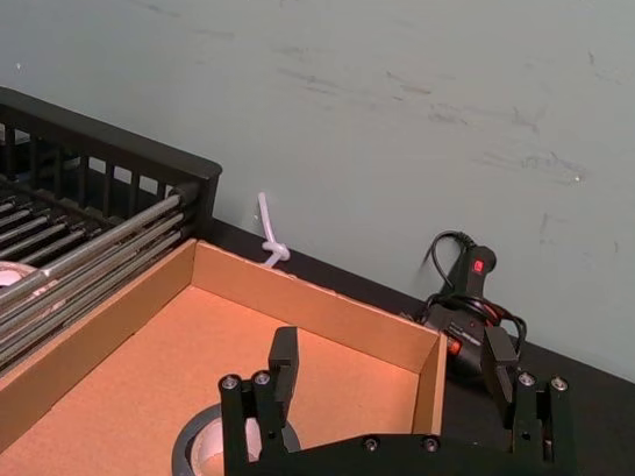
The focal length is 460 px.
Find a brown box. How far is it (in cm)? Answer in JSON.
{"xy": [99, 403], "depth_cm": 24.3}
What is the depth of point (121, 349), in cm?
27.8
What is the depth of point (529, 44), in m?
0.345
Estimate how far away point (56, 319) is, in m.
0.229
